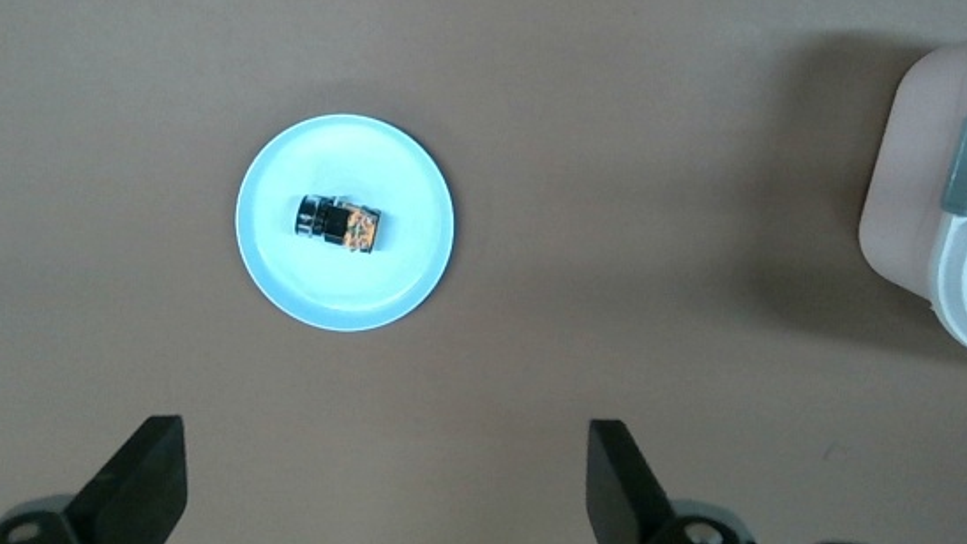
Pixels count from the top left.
**Question:** Which way is the light blue plate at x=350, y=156 from the fingertips, left or right, and how far? [mm] Reply in plain English.
**Answer:** About 58 millimeters left.

**Question:** Along the approach axis only, how far from the fingertips to the light blue plate? [mm] Reply in plain English.
**Answer:** About 429 millimeters along the axis.

